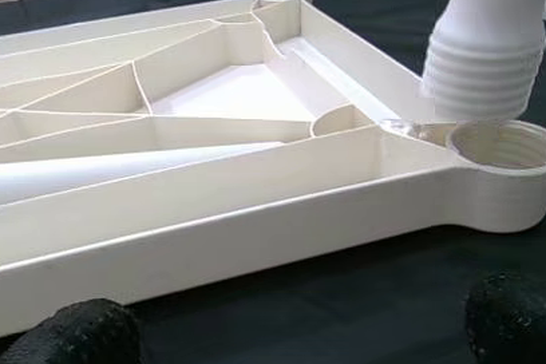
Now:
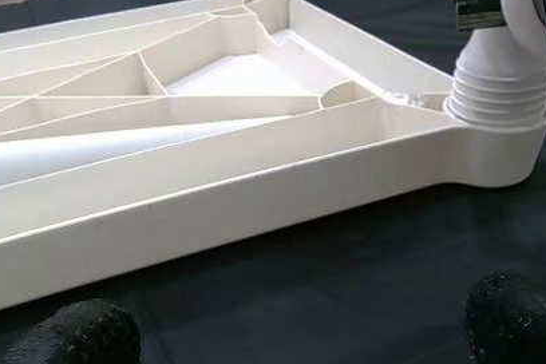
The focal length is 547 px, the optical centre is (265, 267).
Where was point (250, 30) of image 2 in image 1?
[256, 38]
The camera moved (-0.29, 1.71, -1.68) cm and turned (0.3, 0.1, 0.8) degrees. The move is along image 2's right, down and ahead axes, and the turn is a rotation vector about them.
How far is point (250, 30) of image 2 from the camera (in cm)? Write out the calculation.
Match in image 1: (256, 38)
Lens distortion: small
With the camera's turn undone = (256, 38) rotated by (-0.3, -0.1, -0.8) degrees = (252, 42)
Parallax in y = 42 − 30 = 12 px
Pixels from centre = 42 − 267 = -225 px
Depth = (focal length × move down − pixels from centre × move ahead) ÷ parallax = (547 × 1.71 − (-225) × (-1.68)) ÷ 12 = (935.37 − 378) ÷ 12 = 557.37 ÷ 12 = 46.4 cm
